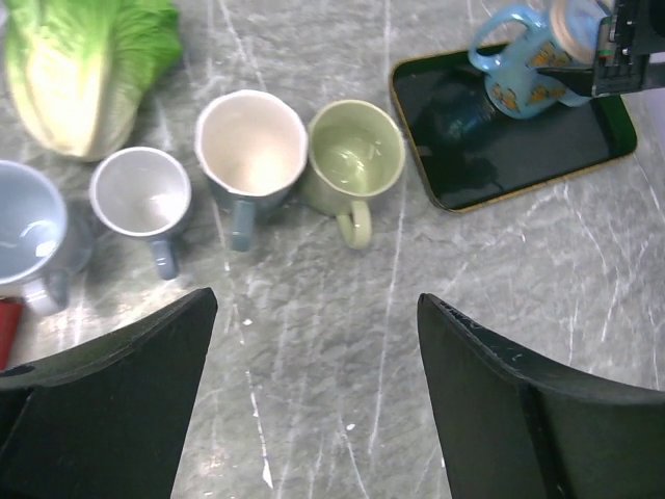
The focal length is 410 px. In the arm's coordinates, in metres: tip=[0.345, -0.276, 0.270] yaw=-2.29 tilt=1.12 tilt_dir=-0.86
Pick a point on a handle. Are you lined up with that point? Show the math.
Handle: at (356, 224)
Spot straight below the gripper: (254, 324)
Gap right in the picture ≈ 0.073 m
Gap up in the picture ≈ 0.082 m
Picture right, in the arm's axes = (cos(yaw), sin(yaw)) = (cos(-2.29), sin(-2.29)) = (-0.659, -0.752)
Picture up, in the arm's axes = (-sin(yaw), cos(yaw)) = (0.752, -0.659)
Move = gap right * picture right + gap up * picture up = 0.073 * (-0.659, -0.752) + 0.082 * (0.752, -0.659) = (0.014, -0.109) m
New position = tip + move = (0.345, -0.276) + (0.014, -0.109) = (0.359, -0.385) m
Distance to move = sqrt(0.014^2 + (-0.109)^2) = 0.110 m
Lined up (within 0.02 m)? 0.110 >= 0.02, so no
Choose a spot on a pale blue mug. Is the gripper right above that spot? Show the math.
Pale blue mug: at (559, 36)
Spot straight below the gripper: (254, 324)
Gap right in the picture ≈ 0.264 m
Gap up in the picture ≈ 0.274 m
Picture right, in the arm's axes = (cos(yaw), sin(yaw)) = (cos(-2.29), sin(-2.29)) = (-0.659, -0.752)
Picture up, in the arm's axes = (-sin(yaw), cos(yaw)) = (0.752, -0.659)
Move = gap right * picture right + gap up * picture up = 0.264 * (-0.659, -0.752) + 0.274 * (0.752, -0.659) = (0.032, -0.379) m
New position = tip + move = (0.345, -0.276) + (0.032, -0.379) = (0.377, -0.655) m
Distance to move = sqrt(0.032^2 + (-0.379)^2) = 0.380 m
Lined up (within 0.02 m)? 0.380 >= 0.02, so no
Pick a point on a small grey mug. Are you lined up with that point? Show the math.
Small grey mug: at (139, 186)
Spot straight below the gripper: (254, 324)
Gap right in the picture ≈ -0.108 m
Gap up in the picture ≈ 0.114 m
Picture right, in the arm's axes = (cos(yaw), sin(yaw)) = (cos(-2.29), sin(-2.29)) = (-0.659, -0.752)
Picture up, in the arm's axes = (-sin(yaw), cos(yaw)) = (0.752, -0.659)
Move = gap right * picture right + gap up * picture up = -0.108 * (-0.659, -0.752) + 0.114 * (0.752, -0.659) = (0.157, 0.006) m
New position = tip + move = (0.345, -0.276) + (0.157, 0.006) = (0.502, -0.270) m
Distance to move = sqrt(0.157^2 + 0.006^2) = 0.157 m
Lined up (within 0.02 m)? 0.157 >= 0.02, so no
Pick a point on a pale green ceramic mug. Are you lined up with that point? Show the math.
Pale green ceramic mug: at (356, 142)
Spot straight below the gripper: (254, 324)
Gap right in the picture ≈ 0.090 m
Gap up in the picture ≈ 0.183 m
Picture right, in the arm's axes = (cos(yaw), sin(yaw)) = (cos(-2.29), sin(-2.29)) = (-0.659, -0.752)
Picture up, in the arm's axes = (-sin(yaw), cos(yaw)) = (0.752, -0.659)
Move = gap right * picture right + gap up * picture up = 0.090 * (-0.659, -0.752) + 0.183 * (0.752, -0.659) = (0.078, -0.188) m
New position = tip + move = (0.345, -0.276) + (0.078, -0.188) = (0.423, -0.464) m
Distance to move = sqrt(0.078^2 + (-0.188)^2) = 0.204 m
Lined up (within 0.02 m)? 0.204 >= 0.02, so no
